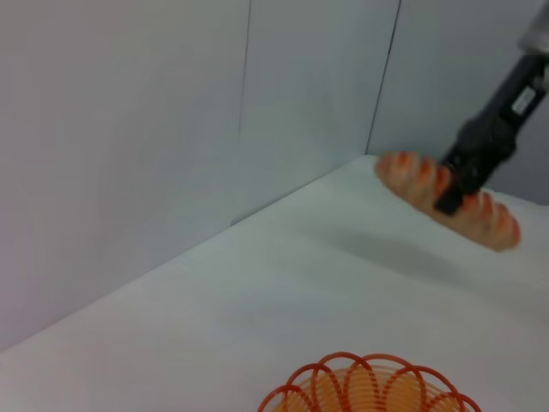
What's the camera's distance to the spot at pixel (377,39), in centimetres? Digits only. 78.4
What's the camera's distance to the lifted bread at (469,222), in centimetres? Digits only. 49.4
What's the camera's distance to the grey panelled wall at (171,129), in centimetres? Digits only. 47.2
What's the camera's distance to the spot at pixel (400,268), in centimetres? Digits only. 57.5
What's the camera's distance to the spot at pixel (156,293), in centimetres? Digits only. 48.6
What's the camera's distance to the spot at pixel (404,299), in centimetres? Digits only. 52.3
